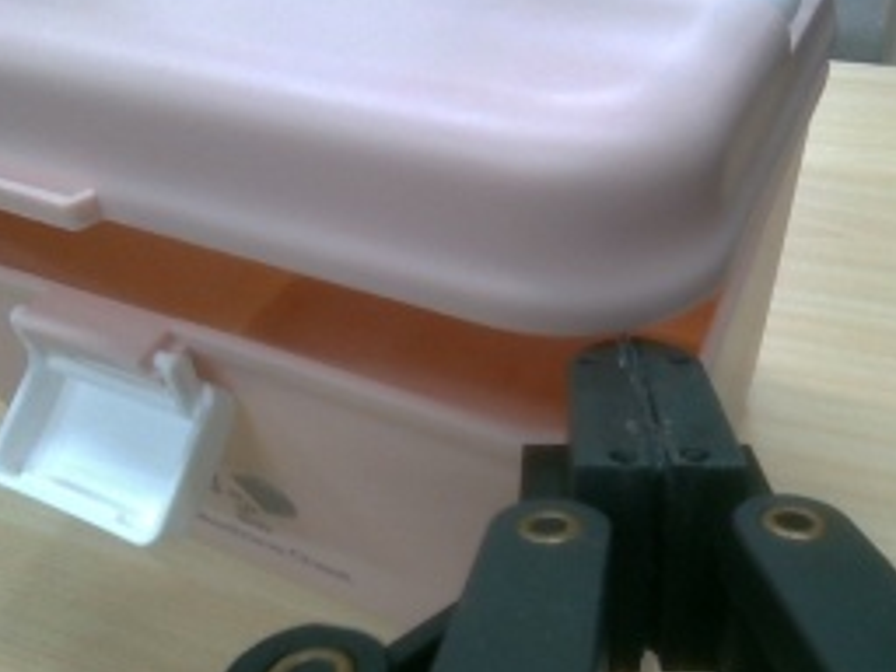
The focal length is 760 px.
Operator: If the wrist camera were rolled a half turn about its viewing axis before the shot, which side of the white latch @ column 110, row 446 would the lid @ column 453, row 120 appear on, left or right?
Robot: left
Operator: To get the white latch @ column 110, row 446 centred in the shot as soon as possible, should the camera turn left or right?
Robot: left
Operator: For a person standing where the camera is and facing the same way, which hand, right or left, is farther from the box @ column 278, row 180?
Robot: right
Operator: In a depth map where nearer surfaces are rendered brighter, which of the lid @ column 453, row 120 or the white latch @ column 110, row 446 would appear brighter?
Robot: the lid
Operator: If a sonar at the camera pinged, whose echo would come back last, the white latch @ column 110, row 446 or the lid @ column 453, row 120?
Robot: the white latch
